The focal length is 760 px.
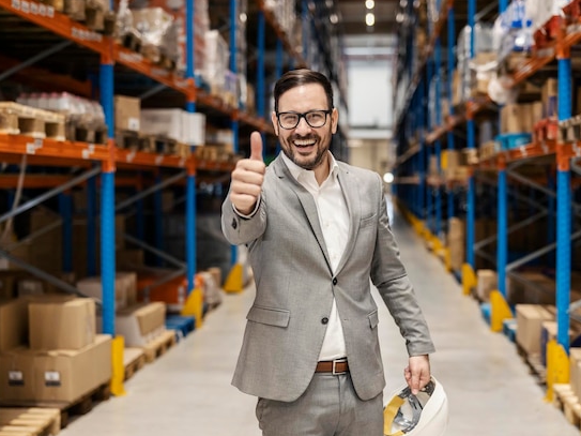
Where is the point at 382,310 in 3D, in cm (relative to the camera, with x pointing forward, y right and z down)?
(867, 105, 105)

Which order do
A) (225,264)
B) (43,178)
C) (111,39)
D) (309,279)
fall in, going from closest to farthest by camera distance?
(309,279)
(111,39)
(43,178)
(225,264)

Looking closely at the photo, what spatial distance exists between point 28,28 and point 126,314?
2.45 meters

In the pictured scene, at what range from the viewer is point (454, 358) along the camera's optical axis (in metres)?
6.33

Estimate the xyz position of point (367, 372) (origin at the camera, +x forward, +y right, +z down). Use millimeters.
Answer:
(2277, 231, 462)

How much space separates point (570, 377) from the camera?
15.8 feet

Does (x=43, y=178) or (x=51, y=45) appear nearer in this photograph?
(x=51, y=45)

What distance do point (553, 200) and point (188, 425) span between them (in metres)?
6.59

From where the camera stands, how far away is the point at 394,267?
2.53 metres

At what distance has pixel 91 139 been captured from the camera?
5045 millimetres

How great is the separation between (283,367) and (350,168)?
2.24 feet

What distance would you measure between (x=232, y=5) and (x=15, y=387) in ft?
20.0

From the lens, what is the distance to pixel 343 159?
32.0 m

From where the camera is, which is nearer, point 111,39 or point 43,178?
point 111,39

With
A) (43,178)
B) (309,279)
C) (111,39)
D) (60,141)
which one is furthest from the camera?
(43,178)

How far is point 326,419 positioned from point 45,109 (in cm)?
327

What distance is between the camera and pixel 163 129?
7.24m

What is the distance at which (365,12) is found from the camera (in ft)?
93.0

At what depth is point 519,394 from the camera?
17.2 feet

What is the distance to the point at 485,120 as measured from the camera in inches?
412

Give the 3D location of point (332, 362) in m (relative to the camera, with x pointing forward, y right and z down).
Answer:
(2.24, 0.12, 0.43)

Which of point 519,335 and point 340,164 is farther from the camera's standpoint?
point 519,335

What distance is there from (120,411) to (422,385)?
303cm
